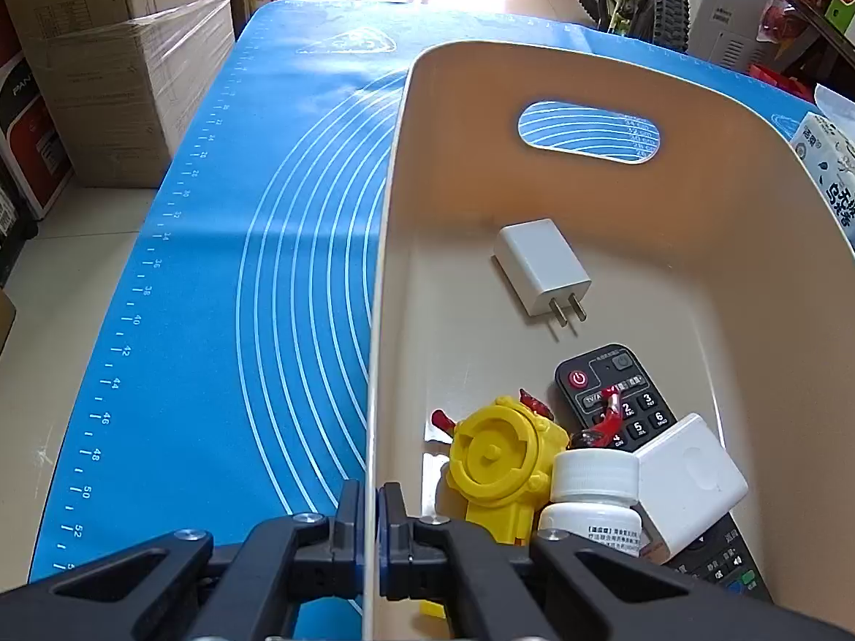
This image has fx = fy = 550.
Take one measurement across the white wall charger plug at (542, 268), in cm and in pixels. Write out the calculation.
True size ≈ 5.1 cm
Edge pixels: (517, 224), (564, 307)
Apparent size = sqrt((564 - 517)^2 + (307 - 224)^2) = 95 px
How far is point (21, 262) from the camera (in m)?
0.878
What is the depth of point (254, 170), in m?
0.340
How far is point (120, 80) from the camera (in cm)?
74.5
